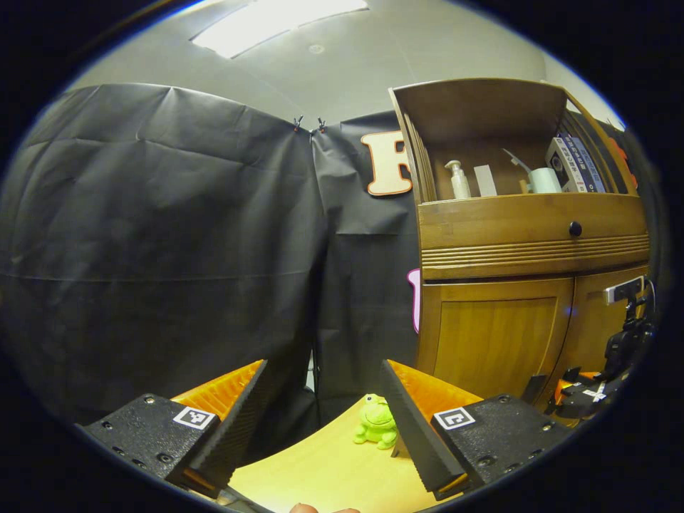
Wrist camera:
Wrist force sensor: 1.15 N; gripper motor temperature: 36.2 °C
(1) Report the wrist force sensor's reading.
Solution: 1.15 N
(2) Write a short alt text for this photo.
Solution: A wide-angle view past two gripper jaws shows a green frog toy on a table, with black sheeting and a wooden cabinet behind.
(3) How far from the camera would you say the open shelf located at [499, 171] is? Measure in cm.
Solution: 61.1
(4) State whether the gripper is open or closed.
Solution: The gripper is open.
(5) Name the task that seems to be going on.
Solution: Possibly picking up a toy
